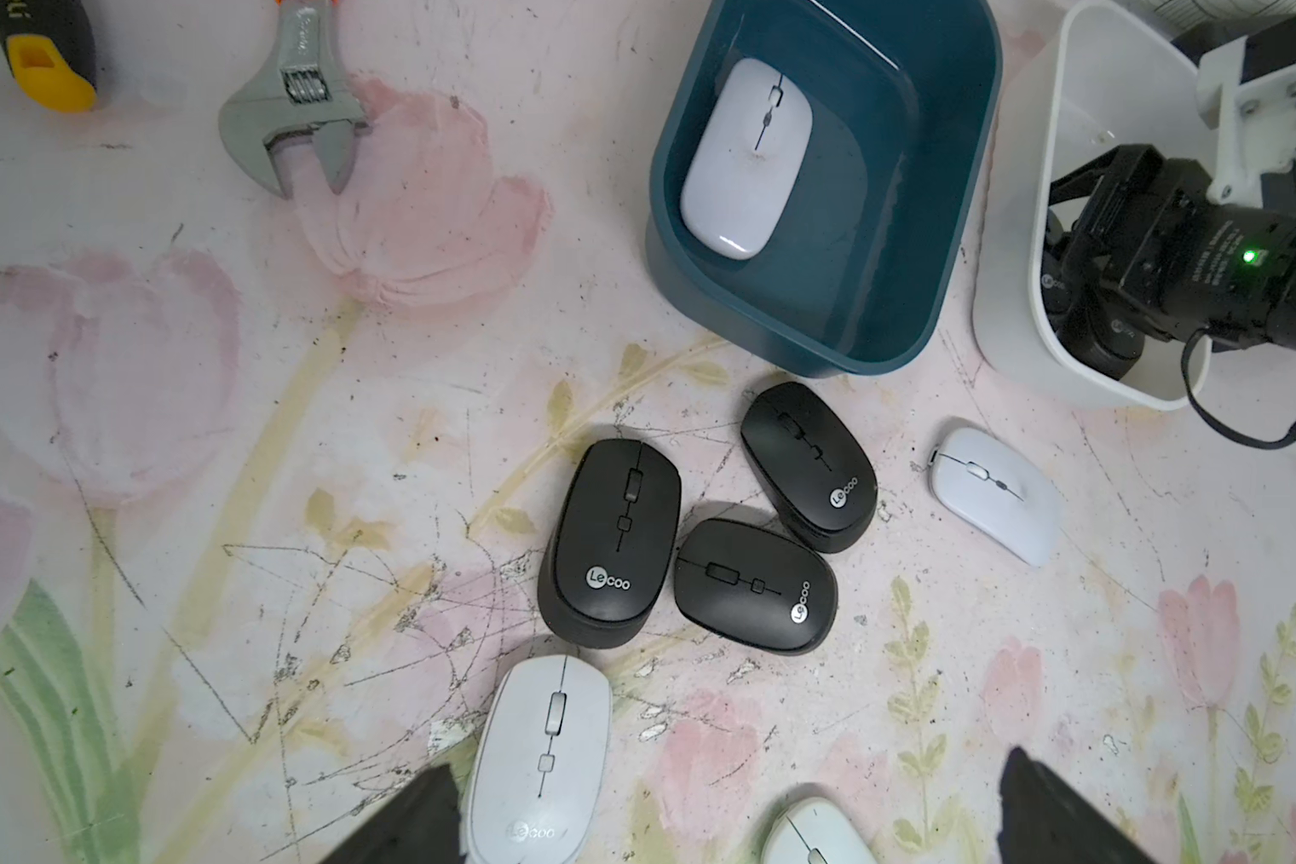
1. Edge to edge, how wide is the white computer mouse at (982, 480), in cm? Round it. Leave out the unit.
6
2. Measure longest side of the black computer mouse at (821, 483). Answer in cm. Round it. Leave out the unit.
9
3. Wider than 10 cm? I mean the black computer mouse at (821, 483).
nope
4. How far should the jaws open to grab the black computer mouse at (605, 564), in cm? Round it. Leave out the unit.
6
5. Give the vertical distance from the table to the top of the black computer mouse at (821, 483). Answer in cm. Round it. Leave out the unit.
3
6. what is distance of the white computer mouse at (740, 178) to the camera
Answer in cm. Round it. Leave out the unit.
31
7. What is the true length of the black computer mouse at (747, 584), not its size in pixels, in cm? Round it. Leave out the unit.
9
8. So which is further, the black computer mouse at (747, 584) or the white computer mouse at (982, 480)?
white computer mouse
